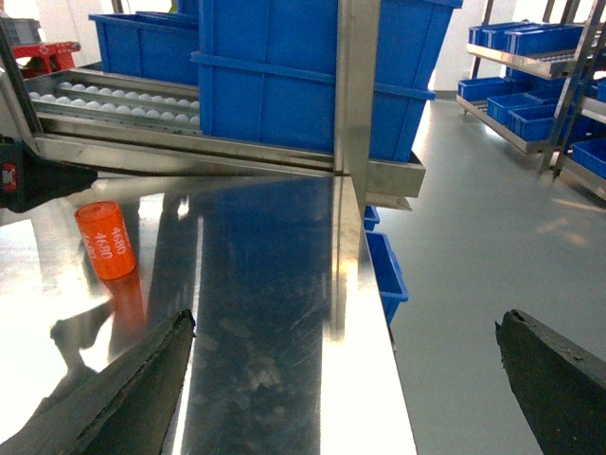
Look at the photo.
### So how long's the capacitor at 107,240, in millimeters?
93 millimetres

### What's the camera depth reading for the steel upright post at 357,85, in millimeters?
658 millimetres

### I'm trying to figure out if the roller conveyor at 115,100 or the capacitor at 107,240 is closer to the camera. Which?
The capacitor

